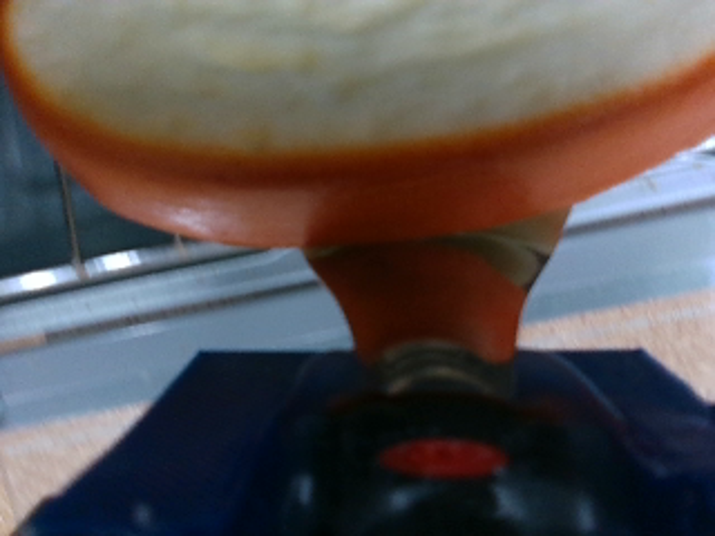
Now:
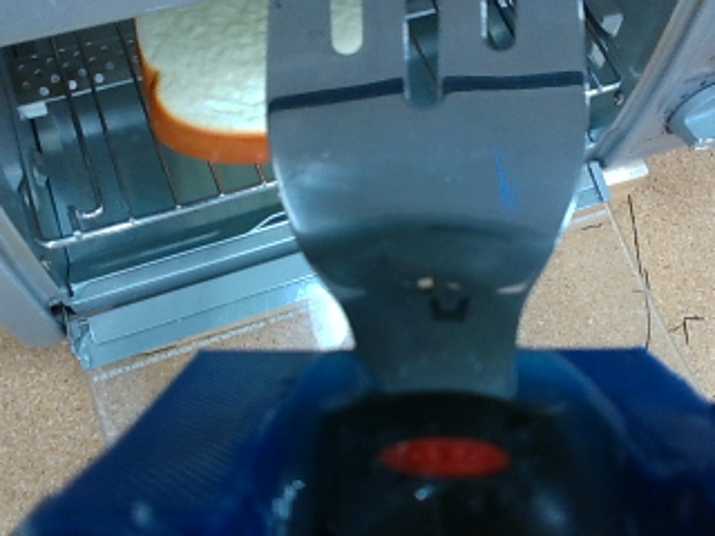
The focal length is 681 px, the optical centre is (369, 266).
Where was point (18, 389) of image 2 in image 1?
out of view
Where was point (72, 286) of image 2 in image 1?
out of view
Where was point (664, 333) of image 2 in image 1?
out of view
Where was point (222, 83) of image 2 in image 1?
out of view
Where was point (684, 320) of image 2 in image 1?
out of view
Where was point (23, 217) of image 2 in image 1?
out of view
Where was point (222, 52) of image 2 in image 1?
out of view
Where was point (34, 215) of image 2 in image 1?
out of view
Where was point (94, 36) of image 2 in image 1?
out of view
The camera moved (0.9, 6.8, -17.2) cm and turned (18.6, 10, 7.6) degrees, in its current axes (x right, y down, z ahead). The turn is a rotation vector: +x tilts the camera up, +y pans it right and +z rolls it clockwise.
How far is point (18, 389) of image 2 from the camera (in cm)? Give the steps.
In image 1: out of view, so can't triangulate
Depth by eye ≈ 37.0 cm
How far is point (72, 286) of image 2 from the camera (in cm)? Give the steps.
In image 1: out of view, so can't triangulate
Depth by eye ≈ 30.7 cm
